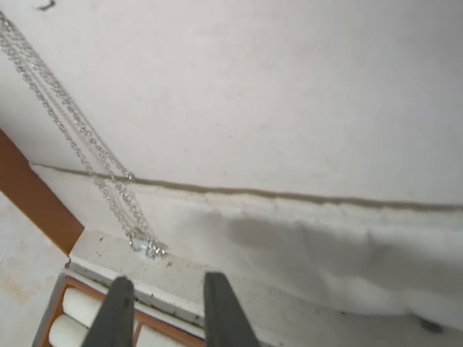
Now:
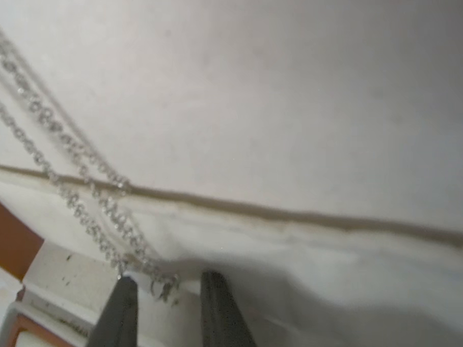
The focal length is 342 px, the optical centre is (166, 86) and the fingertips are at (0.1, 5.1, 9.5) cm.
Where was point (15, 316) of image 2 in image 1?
[63, 277]
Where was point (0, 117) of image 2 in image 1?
[64, 135]
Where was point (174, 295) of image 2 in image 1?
[168, 259]
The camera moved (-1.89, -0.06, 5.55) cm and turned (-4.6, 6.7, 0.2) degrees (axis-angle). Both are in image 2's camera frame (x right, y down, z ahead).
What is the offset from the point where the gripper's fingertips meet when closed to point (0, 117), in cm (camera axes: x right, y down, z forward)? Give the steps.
Same point in image 1: (64, 135)
Lens distortion: small
With the camera's turn undone = (64, 135) rotated by (4.6, -6.7, -0.2) degrees = (20, 109)
Shift in x = 20 − 0 = 20 px
Pixels from centre = 20 − 166 = -146 px
Depth = (focal length × move right − pixels from centre × move ahead) / shift = (342 × (-1.89) − (-146) × 5.55) / 20 = (-646.38 − (-810.3)) / 20 = 163.92 / 20 = 8.2 cm
Right of the camera = (x − centre x) × depth / focal length = (0 − 166) × 8.2 / 342 = -4.0 cm
Down from the camera = (y − centre y) × depth / focal length = (117 − 86) × 8.2 / 342 = 0.7 cm
Offset = (right, down, depth) − fingertips = (-4.0, 0.7, 8.2) − (0.1, 5.1, 9.5) = (-4.1, -4.4, -1.3) cm
Between the fingers? no
